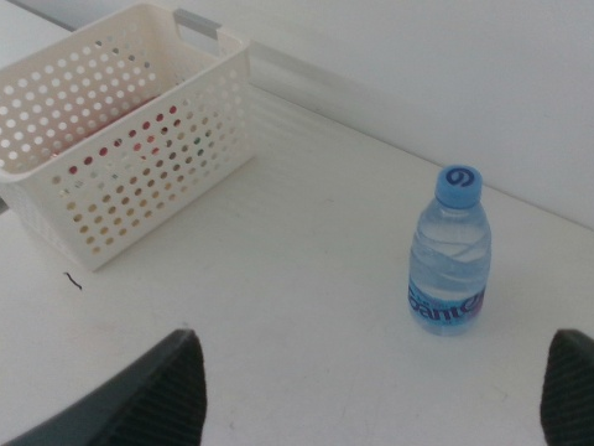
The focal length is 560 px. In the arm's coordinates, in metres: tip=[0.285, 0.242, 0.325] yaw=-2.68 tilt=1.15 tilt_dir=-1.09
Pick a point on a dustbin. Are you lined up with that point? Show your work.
Dustbin: pixel (110, 136)
Spot straight below the gripper: below the picture
Error right in the picture ~ -0.215 m
Error up in the picture ~ 0.329 m
Picture right, in the arm's axes = (cos(yaw), sin(yaw)) = (cos(-2.68), sin(-2.68)) = (-0.895, -0.445)
Picture up, in the arm's axes = (-sin(yaw), cos(yaw)) = (0.445, -0.895)
Move = error right * picture right + error up * picture up = -0.215 * (-0.895, -0.445) + 0.329 * (0.445, -0.895) = (0.339, -0.199) m
Target = tip + move = (0.285, 0.242) + (0.339, -0.199) = (0.624, 0.043) m
Distance to move = sqrt(0.339**2 + (-0.199)**2) = 0.393 m
Lined up (within 0.02 m)? 0.393 >= 0.02, so no
